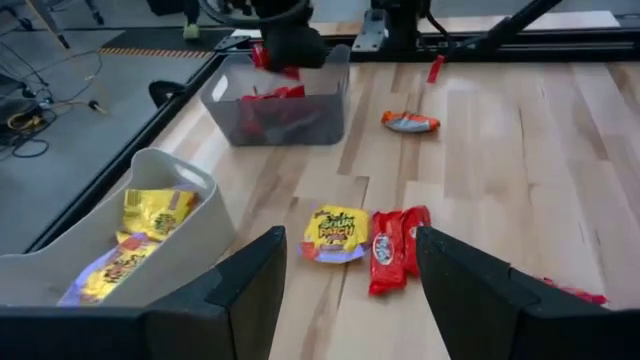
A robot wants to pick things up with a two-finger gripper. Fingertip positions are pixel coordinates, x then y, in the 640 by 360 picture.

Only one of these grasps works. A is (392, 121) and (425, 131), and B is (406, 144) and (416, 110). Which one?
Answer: B

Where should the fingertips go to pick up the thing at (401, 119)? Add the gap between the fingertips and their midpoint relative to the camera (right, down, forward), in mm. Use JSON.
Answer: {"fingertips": [[378, 121], [442, 129]], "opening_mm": 89, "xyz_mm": [120, -80, 449]}

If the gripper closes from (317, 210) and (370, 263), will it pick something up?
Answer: No

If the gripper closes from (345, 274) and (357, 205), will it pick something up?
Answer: Yes

